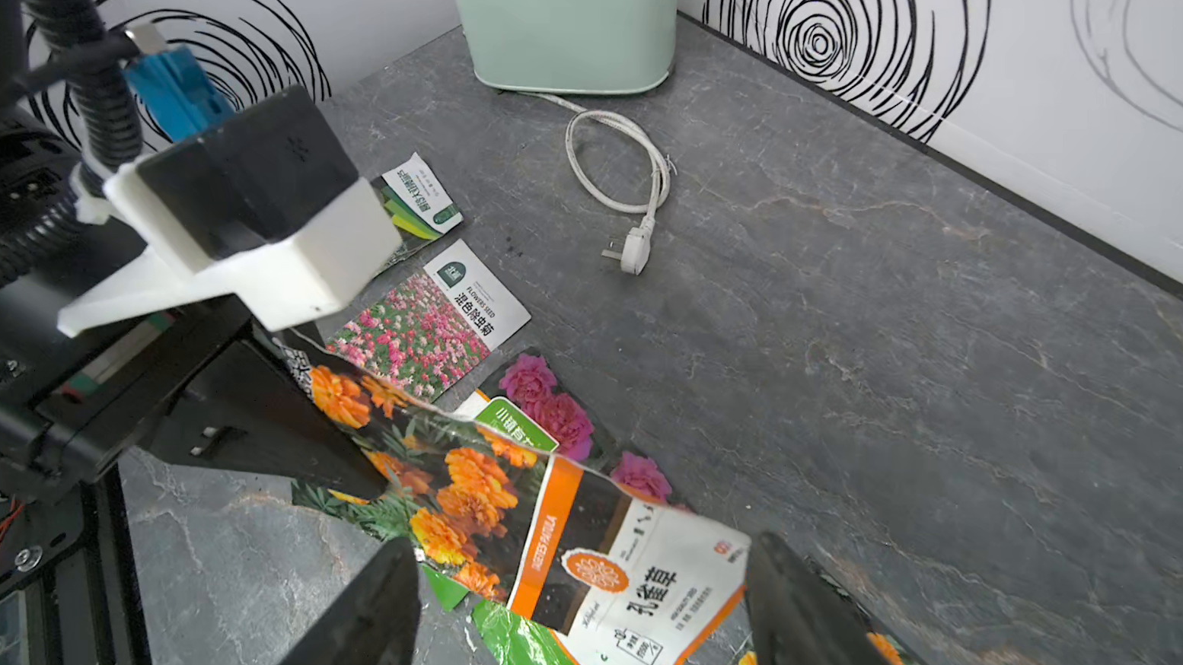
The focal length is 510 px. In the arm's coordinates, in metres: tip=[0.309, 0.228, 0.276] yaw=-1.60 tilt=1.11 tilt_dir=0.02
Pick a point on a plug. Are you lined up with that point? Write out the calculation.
Plug: at (632, 260)
Where the gripper would land if it went straight down: (618, 614)
Offset right in the image ≈ 0.013 m
Offset up in the image ≈ 0.242 m
Image right, in the arm's axes = (cos(yaw), sin(yaw)) = (cos(-1.60), sin(-1.60)) = (-0.029, -1.000)
Image up, in the arm's axes = (-sin(yaw), cos(yaw)) = (1.000, -0.029)
Move = offset right × image right + offset up × image up = 0.013 × (-0.029, -1.000) + 0.242 × (1.000, -0.029) = (0.242, -0.020) m
Goal = tip + move = (0.309, 0.228) + (0.242, -0.020) = (0.551, 0.208) m
Length of the move = √(0.242² + (-0.020)²) = 0.243 m
Lined up (within 0.02 m)? 0.243 ≥ 0.02, so no
